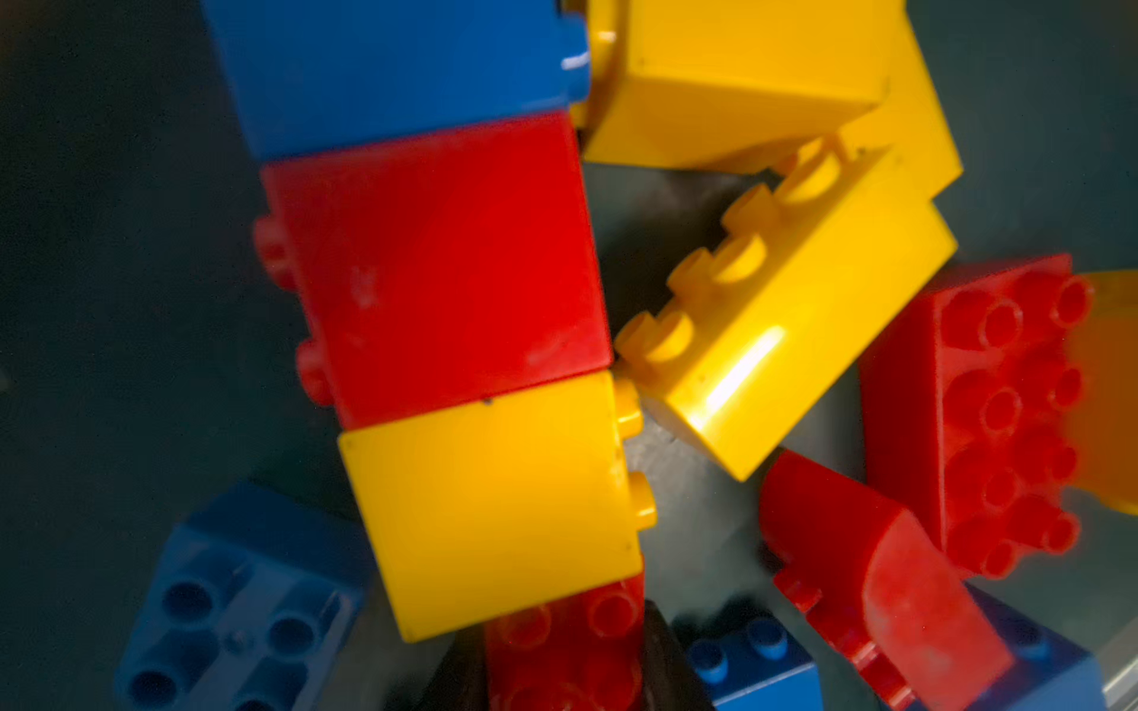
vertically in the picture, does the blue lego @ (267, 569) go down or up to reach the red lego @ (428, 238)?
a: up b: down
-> a
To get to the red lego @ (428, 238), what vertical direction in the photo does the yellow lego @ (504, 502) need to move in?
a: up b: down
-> a
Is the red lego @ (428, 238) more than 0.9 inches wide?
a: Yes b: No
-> a
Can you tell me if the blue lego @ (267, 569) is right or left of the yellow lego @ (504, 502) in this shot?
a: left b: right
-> a
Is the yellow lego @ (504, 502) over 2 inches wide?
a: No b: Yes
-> a
